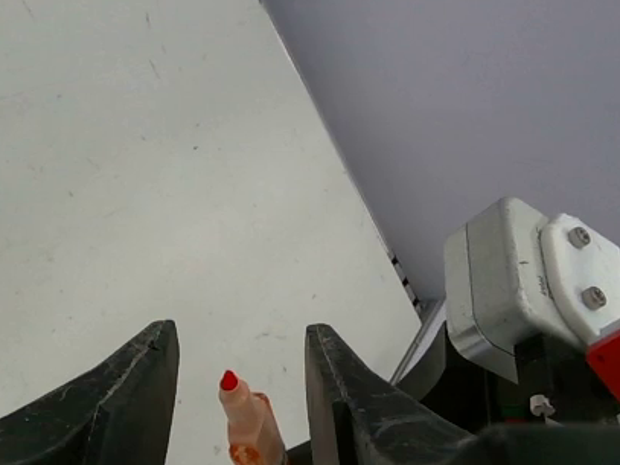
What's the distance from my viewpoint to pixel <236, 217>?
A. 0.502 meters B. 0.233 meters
A. 0.502 meters

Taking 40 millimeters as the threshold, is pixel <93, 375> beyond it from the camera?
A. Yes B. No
A. Yes

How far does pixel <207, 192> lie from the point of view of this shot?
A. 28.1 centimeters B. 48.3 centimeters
B. 48.3 centimeters

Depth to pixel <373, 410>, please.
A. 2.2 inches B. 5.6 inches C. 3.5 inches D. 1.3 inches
C. 3.5 inches

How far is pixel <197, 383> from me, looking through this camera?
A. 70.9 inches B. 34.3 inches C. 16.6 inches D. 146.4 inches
C. 16.6 inches

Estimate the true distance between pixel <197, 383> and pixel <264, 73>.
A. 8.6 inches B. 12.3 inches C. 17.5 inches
B. 12.3 inches

